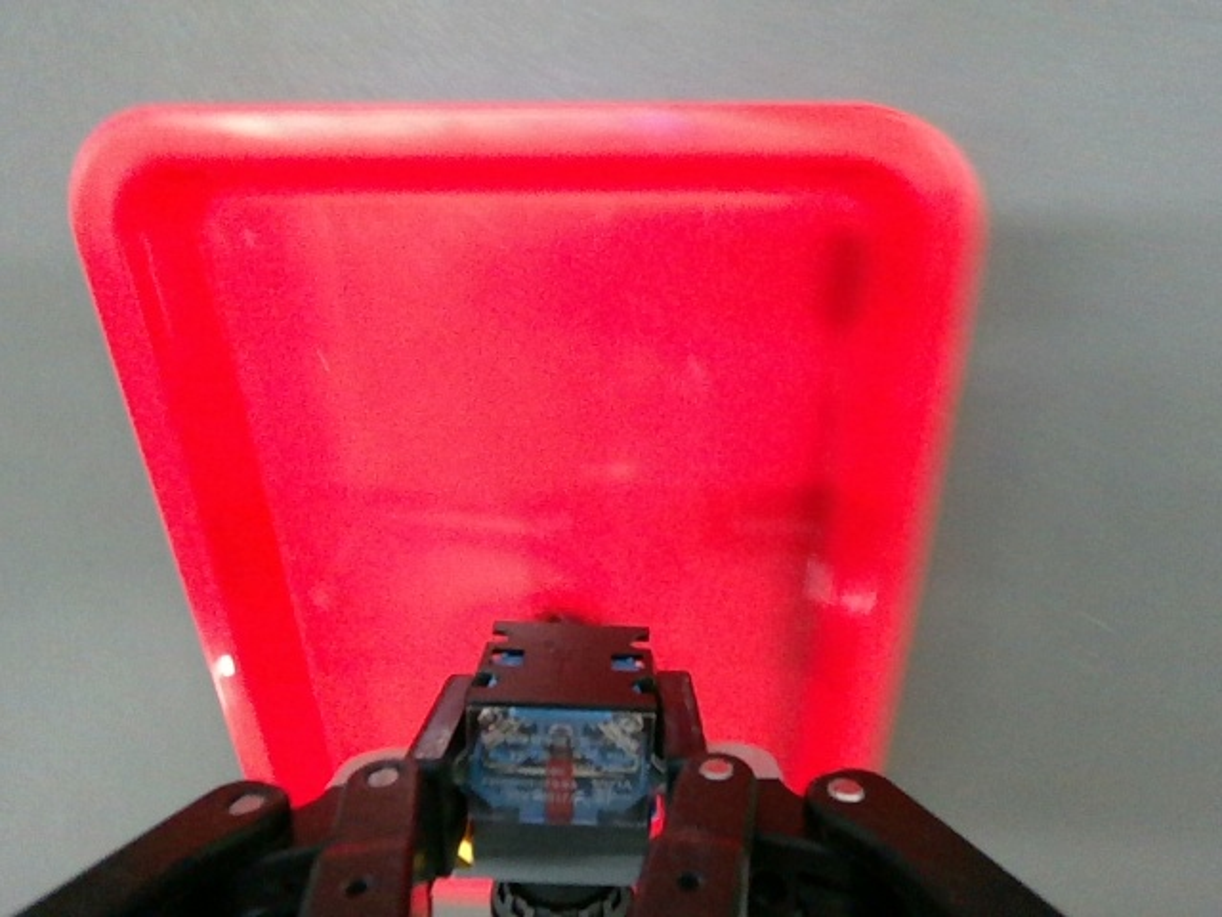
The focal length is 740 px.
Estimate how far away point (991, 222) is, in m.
0.225
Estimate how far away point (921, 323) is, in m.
0.220
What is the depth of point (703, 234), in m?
0.231
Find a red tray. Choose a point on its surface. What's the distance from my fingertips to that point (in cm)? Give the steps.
Where the fingertips would meet: at (570, 746), depth ≈ 16.4 cm
Red tray: at (468, 367), depth ≈ 25.6 cm
Forward = object depth − fingertip depth = 25.6 − 16.4 = 9.2 cm
Right of the fingertips ≈ -4.1 cm
Down from the fingertips ≈ -9.6 cm
Distance = √(forward² + right² + down²) = √(9.2² + (-4.1)² + (-9.6)²) = 13.9 cm
